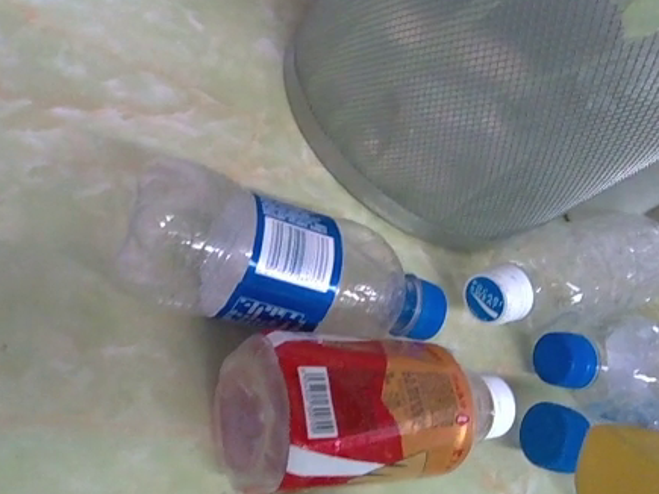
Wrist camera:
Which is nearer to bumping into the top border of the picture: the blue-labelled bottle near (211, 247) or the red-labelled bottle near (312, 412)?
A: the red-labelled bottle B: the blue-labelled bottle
B
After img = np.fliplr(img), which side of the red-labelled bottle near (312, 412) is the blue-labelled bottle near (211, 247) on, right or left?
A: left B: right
B
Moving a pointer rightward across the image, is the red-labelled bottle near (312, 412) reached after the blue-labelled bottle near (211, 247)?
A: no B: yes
B
